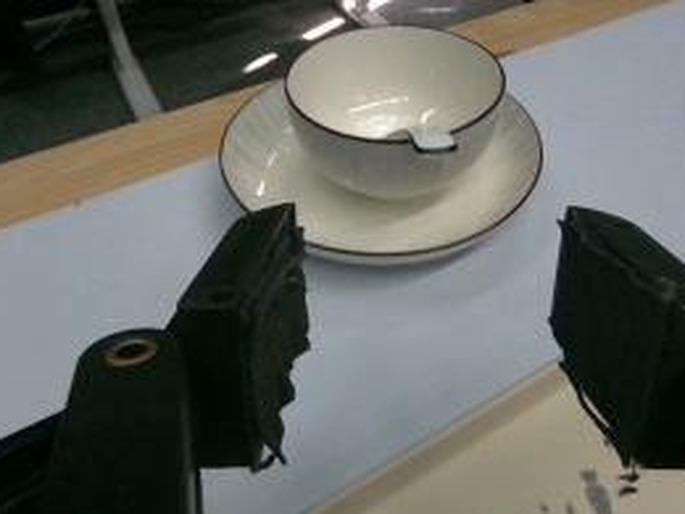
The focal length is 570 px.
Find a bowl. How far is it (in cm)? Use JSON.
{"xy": [393, 90], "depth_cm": 34.5}
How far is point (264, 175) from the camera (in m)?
0.338
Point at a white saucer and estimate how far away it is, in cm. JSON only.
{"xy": [362, 230], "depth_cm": 30.9}
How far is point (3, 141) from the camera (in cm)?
145.3
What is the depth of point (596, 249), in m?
0.090
